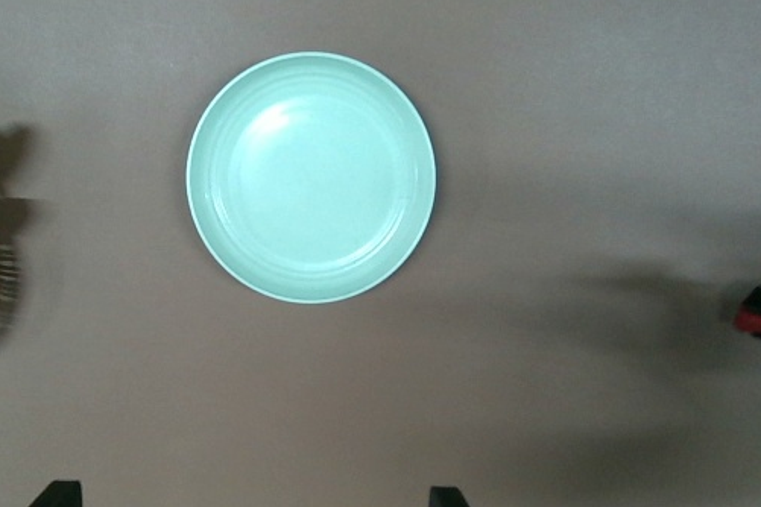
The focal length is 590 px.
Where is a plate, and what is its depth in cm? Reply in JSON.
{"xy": [313, 172], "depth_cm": 49.1}
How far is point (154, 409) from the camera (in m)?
0.571
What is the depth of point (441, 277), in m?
0.516
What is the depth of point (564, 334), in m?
0.524
